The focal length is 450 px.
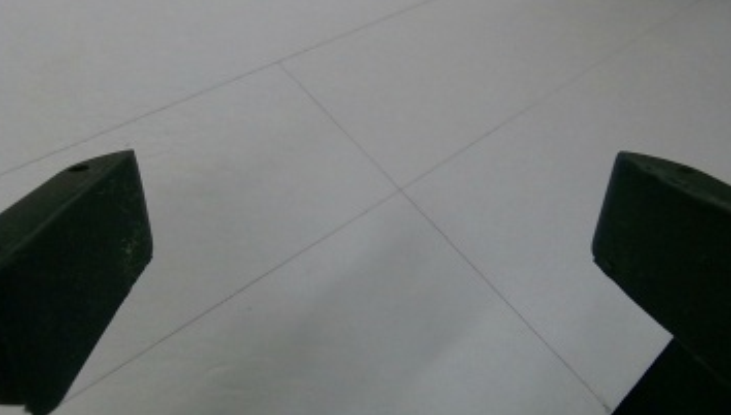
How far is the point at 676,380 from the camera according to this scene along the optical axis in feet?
0.54

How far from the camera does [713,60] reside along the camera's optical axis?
27.4 centimetres

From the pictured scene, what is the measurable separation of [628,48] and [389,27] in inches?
5.62

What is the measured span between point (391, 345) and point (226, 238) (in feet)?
0.23

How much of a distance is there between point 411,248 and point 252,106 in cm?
9.7

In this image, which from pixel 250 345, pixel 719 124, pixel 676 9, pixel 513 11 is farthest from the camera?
pixel 676 9

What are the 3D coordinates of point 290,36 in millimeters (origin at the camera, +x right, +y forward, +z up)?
(-40, 233, 90)

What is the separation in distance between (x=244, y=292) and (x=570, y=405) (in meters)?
0.12

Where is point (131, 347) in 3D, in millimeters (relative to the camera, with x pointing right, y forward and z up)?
(-75, 140, -45)

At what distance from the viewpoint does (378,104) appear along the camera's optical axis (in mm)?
215

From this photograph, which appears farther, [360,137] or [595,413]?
[360,137]

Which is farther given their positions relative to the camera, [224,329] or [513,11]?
[513,11]

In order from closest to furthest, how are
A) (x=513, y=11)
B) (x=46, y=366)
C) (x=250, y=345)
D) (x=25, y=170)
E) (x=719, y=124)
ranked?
(x=46, y=366), (x=250, y=345), (x=25, y=170), (x=719, y=124), (x=513, y=11)

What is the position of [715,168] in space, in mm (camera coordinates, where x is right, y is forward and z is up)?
(170, 226, 19)

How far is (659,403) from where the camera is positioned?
160mm

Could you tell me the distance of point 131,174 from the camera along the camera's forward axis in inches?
3.22

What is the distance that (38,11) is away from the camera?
0.703ft

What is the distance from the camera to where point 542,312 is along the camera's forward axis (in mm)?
170

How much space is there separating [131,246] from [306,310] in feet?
0.27

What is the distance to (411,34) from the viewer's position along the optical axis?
24.8 centimetres

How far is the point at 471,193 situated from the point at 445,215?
0.02 meters

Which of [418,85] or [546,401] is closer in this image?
[546,401]

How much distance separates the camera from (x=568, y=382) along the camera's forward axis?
157mm
